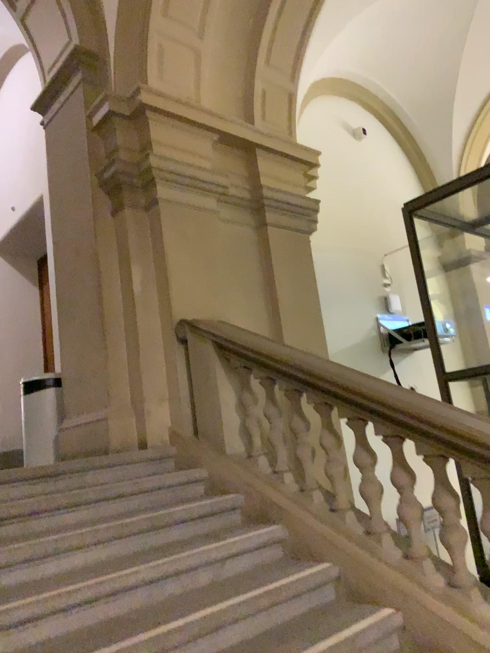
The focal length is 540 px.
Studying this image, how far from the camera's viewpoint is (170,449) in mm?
3613

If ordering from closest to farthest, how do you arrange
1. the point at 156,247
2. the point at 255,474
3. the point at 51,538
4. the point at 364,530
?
the point at 51,538
the point at 364,530
the point at 255,474
the point at 156,247

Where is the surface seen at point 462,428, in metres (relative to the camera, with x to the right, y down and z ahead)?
(0.91, 0.45, 2.26)

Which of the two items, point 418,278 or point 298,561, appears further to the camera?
point 418,278

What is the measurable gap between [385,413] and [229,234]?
234 centimetres

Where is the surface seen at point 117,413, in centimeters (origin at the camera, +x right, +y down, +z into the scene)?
(-84, 63, 362)

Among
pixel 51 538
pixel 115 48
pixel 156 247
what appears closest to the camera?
pixel 51 538

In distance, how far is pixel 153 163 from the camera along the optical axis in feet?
13.0

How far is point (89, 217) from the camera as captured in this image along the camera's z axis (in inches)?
160

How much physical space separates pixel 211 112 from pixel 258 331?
5.95 ft

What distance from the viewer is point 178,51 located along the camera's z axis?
431 centimetres

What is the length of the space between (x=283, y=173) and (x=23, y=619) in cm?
388

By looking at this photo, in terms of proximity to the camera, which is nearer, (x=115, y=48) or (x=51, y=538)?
(x=51, y=538)

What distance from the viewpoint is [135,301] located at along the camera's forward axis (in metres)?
3.79

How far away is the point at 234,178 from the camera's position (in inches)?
177

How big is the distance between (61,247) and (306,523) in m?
2.87

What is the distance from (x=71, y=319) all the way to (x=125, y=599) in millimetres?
2451

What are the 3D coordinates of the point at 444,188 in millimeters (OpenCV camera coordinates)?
(1682, -1099, 4562)

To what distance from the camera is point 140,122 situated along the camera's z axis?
405cm

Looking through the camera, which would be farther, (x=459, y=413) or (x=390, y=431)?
(x=390, y=431)

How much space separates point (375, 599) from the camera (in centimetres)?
238

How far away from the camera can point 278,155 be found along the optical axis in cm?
477

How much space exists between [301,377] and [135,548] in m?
1.14
